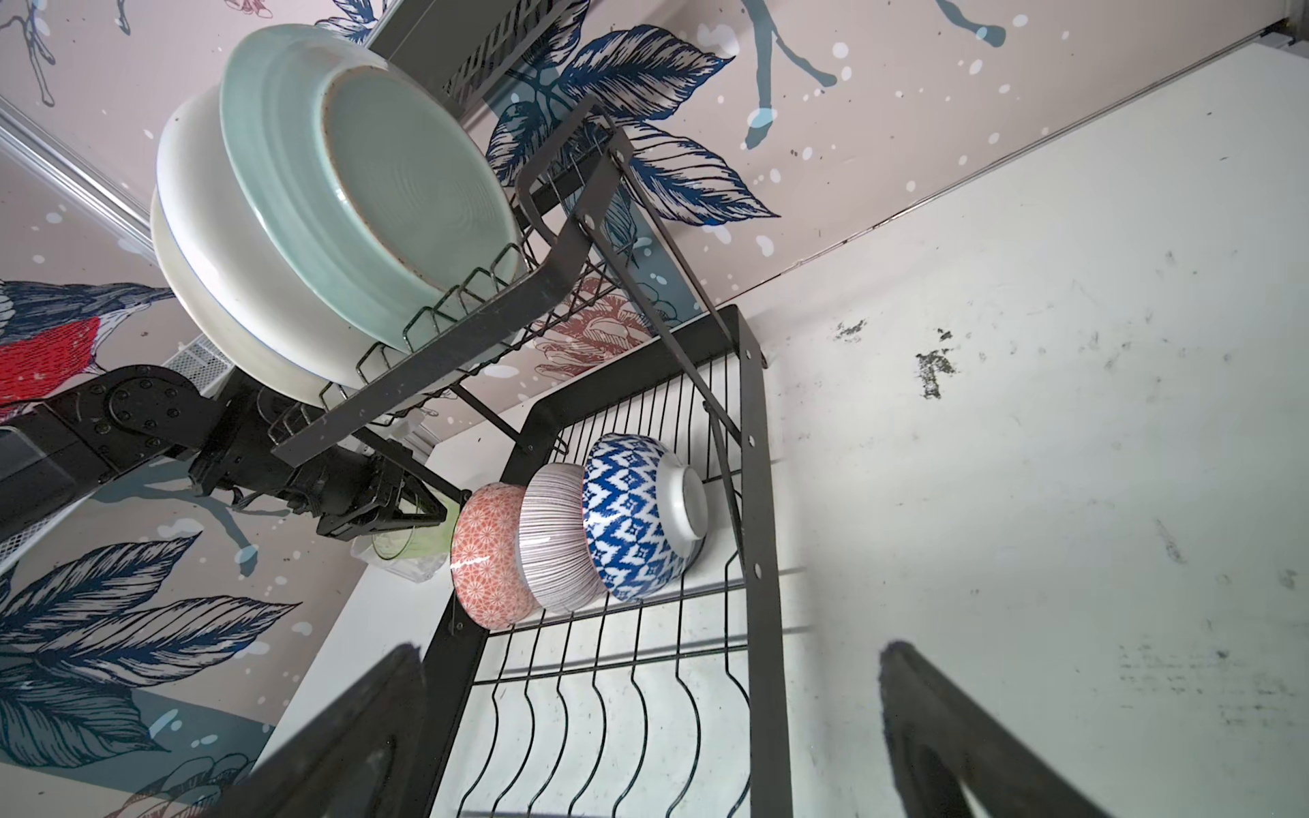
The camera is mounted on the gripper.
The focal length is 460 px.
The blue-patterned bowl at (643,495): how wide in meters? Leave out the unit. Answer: 0.086
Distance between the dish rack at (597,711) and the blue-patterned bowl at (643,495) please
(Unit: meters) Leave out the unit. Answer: 0.149
